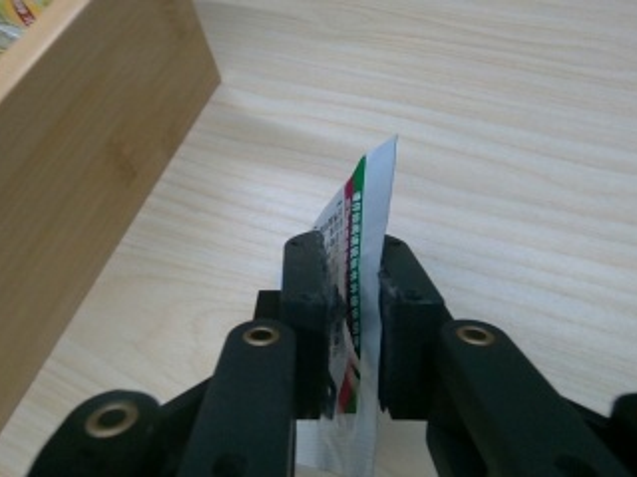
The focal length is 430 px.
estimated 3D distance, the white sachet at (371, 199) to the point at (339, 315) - 2.5 cm
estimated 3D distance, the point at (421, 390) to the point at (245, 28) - 21.5 cm
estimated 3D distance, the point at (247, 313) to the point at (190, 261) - 3.3 cm
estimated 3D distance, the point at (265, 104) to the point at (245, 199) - 5.3 cm
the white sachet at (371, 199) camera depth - 8.2 cm
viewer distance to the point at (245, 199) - 18.0 cm
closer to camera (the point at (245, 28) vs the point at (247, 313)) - the point at (247, 313)
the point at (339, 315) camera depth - 8.8 cm
